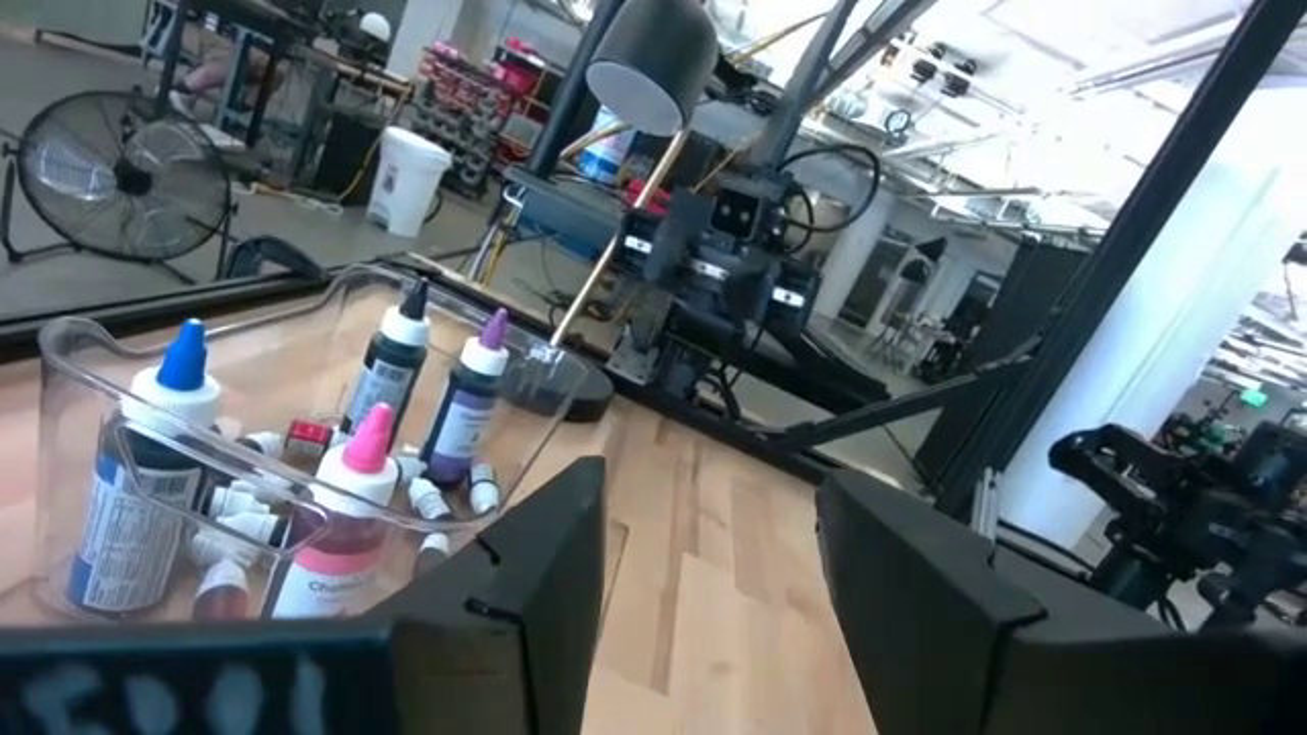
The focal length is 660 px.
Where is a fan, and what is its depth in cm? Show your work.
Pixel: (119, 172)
Endpoints: (110, 256), (127, 94)
Size in the image = √((127 - 110)² + (256 - 94)²) = 163 px
Actual size ≈ 46.8 cm
Depth = focal length × actual size / size in the image = 660 × 46.8 / 163 = 189.5 cm
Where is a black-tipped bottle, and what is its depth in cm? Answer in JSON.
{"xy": [397, 348], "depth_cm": 36.7}
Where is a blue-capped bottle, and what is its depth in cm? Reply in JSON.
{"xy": [119, 572], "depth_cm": 22.8}
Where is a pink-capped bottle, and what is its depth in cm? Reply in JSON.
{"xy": [329, 580], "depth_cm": 25.2}
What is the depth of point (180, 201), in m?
2.012
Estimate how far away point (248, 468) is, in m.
0.233
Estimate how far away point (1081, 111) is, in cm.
338.9
